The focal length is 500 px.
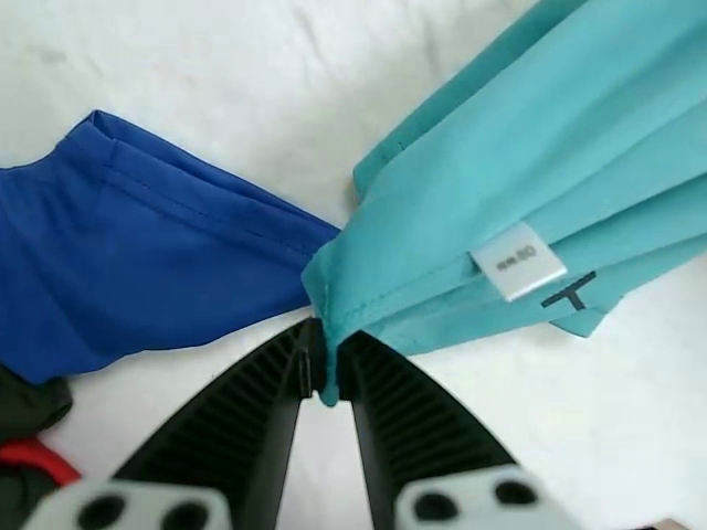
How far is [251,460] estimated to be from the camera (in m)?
0.086

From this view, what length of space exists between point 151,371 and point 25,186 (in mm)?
85

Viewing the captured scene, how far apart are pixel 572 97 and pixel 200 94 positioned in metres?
0.123

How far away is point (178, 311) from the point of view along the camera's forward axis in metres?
0.181

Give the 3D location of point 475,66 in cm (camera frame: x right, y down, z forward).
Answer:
(3.8, -6.2, 15.7)

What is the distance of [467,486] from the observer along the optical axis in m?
0.075

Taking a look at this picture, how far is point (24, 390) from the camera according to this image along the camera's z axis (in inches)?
7.53

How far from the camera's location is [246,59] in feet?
0.569

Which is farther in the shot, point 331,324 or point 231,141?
point 231,141

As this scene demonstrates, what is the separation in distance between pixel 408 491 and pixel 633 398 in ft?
0.480

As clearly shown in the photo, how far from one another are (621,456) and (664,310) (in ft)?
0.193

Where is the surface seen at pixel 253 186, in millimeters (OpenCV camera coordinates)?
(-36, -29, 180)

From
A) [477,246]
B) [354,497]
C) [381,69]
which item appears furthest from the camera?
[354,497]

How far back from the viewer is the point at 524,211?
0.128 meters

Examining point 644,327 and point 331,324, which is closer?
point 331,324

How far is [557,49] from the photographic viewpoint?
0.129 m

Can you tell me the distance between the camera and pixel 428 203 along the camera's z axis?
0.425ft

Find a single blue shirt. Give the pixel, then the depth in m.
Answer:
(134, 265), 0.183 m
